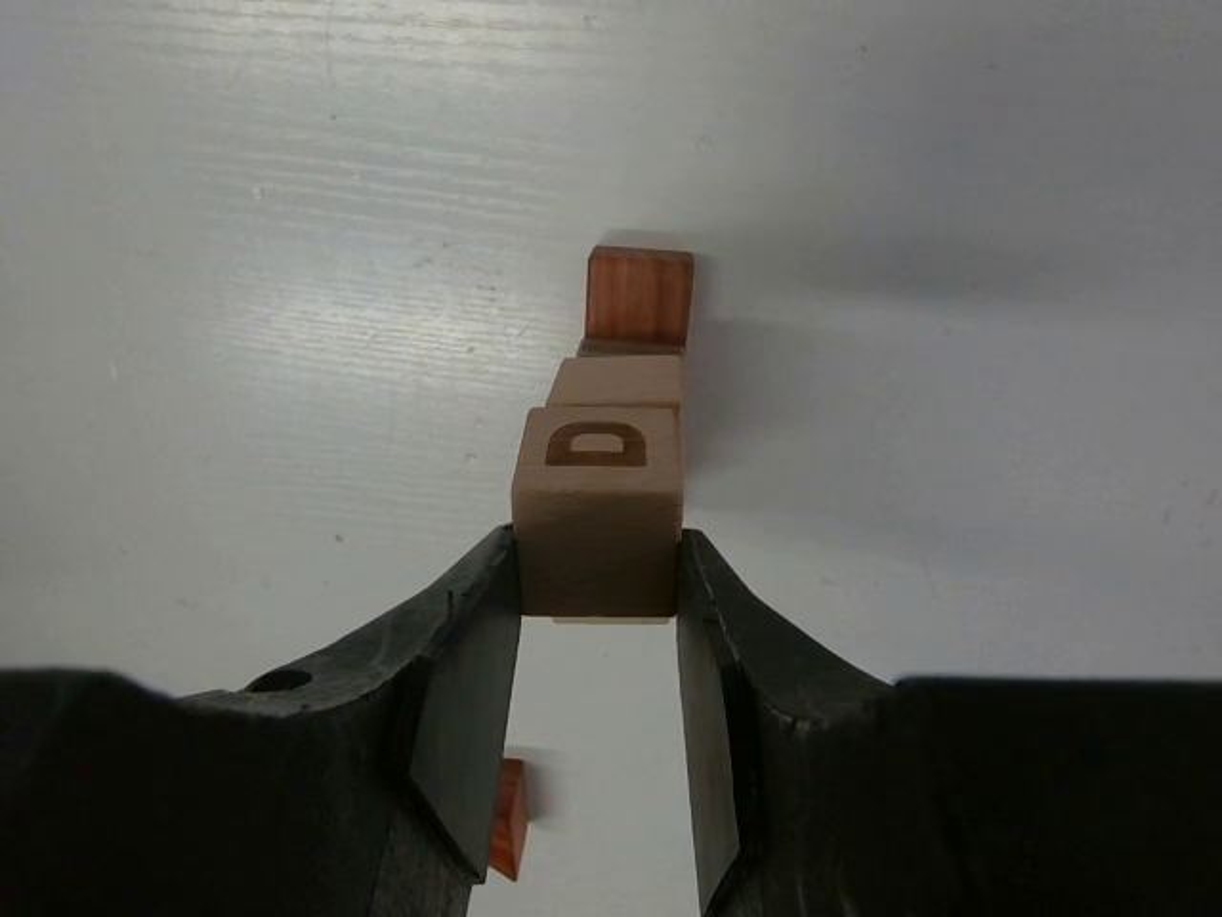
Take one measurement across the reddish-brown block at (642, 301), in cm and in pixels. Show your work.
Real size ≈ 2.9 cm
Edges: (587, 297), (690, 305)
Apparent size = √((690 − 587)² + (305 − 297)²) = 103 px
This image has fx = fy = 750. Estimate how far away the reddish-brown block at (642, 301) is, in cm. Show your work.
Depth = focal length × real size ÷ apparent size = 750 × 2.9 ÷ 103 = 21.1 cm
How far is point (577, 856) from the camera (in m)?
0.353
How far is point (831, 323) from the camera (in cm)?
22.5
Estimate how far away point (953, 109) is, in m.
0.196
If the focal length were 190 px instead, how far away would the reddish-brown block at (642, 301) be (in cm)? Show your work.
Depth = focal length × real size ÷ apparent size = 190 × 2.9 ÷ 103 = 5.3 cm
